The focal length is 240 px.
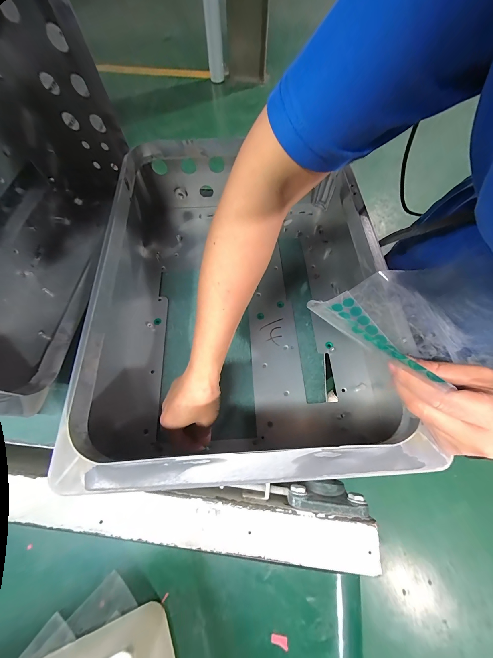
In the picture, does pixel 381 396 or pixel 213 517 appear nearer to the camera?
pixel 213 517

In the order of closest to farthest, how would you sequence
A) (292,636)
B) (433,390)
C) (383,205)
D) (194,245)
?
(433,390)
(292,636)
(194,245)
(383,205)

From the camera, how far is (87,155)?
46.2cm

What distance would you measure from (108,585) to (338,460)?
0.911 ft

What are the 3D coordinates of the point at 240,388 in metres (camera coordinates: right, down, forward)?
(-0.008, 0.084, 0.344)

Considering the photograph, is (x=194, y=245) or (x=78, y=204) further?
(x=78, y=204)

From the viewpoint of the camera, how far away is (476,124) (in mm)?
191

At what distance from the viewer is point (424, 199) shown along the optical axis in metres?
1.135

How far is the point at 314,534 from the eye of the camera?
0.876 feet

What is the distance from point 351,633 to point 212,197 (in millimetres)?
629

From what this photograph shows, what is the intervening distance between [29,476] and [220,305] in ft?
1.011

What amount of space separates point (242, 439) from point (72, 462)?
0.593 ft

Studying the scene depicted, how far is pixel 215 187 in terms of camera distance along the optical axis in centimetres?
46.0

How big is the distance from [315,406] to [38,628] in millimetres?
370

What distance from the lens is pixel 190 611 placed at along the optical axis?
9.85 inches

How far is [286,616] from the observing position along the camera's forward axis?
0.810ft

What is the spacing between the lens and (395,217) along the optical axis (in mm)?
1469

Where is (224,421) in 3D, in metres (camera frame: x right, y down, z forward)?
(-0.029, 0.123, 0.323)

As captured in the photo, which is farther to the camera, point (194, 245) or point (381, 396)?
point (194, 245)

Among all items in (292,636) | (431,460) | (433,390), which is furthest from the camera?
(292,636)

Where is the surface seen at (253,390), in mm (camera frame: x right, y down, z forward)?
(10, 86, 342)

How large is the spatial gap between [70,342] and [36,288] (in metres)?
0.145

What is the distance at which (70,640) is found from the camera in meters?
0.241
